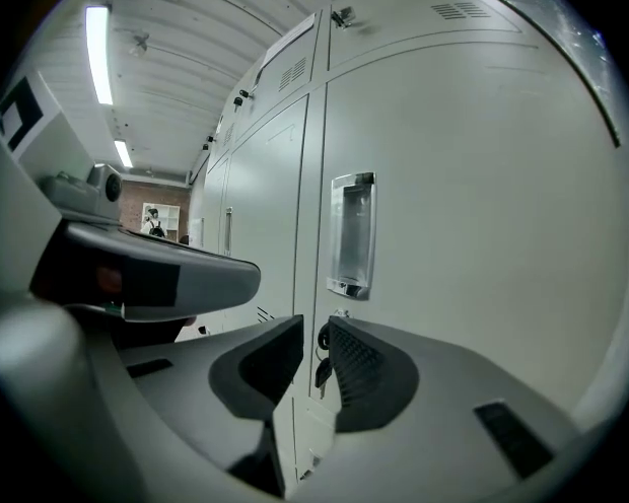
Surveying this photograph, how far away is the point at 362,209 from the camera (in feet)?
0.40

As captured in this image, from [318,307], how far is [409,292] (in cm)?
9.0

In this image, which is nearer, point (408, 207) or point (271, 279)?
point (408, 207)

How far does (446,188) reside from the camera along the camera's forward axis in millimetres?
79

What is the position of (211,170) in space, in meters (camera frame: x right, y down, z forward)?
(-0.378, -0.292, 0.458)

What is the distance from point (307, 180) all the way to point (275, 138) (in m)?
0.12

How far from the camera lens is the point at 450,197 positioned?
0.256 ft

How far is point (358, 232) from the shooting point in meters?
0.12

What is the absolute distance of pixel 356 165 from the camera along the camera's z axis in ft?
0.40

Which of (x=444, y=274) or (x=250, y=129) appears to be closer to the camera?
(x=444, y=274)

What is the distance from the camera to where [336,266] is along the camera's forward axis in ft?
0.46

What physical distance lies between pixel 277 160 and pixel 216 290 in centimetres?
19.4

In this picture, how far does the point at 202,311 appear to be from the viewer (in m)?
0.07

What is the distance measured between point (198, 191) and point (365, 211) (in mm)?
4776

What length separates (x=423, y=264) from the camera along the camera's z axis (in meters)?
0.09

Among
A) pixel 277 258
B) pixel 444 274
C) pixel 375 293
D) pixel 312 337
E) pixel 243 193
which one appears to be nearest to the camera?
pixel 444 274

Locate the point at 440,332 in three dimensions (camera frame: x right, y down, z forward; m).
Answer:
(0.089, 0.058, 0.083)

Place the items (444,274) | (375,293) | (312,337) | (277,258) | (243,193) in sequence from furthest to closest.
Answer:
1. (243,193)
2. (277,258)
3. (312,337)
4. (375,293)
5. (444,274)

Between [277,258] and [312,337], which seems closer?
[312,337]

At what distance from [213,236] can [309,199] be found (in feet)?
1.23

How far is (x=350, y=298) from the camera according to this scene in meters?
0.13

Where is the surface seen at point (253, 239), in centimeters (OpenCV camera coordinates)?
(-9.9, -1.9, 23.7)

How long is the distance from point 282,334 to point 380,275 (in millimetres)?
82
